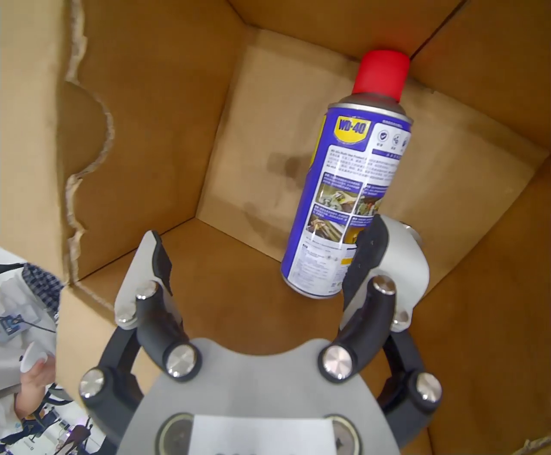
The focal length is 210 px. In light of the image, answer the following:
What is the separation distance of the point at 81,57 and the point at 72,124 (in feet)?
0.110

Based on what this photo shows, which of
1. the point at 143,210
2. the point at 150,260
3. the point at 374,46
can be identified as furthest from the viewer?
the point at 143,210

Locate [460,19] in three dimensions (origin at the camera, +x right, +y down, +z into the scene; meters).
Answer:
(0.090, -0.094, 0.079)

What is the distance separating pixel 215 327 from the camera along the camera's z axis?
0.499 ft

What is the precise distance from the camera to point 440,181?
0.577ft

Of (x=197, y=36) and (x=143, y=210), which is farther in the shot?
(x=143, y=210)

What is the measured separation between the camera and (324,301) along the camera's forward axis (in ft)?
0.733

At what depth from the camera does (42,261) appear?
13.3 centimetres

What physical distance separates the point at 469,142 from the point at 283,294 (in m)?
0.216

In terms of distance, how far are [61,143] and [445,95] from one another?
26.6 centimetres

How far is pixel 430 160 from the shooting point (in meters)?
0.173

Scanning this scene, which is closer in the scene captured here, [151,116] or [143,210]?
[151,116]

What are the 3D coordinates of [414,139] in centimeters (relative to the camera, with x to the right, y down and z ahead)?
(12.9, -7.3, 17.2)

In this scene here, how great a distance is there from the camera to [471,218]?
0.582 feet

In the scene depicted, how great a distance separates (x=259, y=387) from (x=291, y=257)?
0.133 metres

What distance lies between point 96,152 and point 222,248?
0.145 meters

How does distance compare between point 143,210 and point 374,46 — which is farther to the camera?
point 143,210

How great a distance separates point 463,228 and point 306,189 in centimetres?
15.9

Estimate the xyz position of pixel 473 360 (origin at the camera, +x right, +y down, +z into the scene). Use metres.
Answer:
(0.151, 0.100, 0.134)

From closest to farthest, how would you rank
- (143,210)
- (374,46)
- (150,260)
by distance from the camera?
(150,260)
(374,46)
(143,210)

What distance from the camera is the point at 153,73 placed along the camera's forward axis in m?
0.128

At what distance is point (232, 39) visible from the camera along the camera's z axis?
0.173m

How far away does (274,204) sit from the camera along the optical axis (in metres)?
0.237
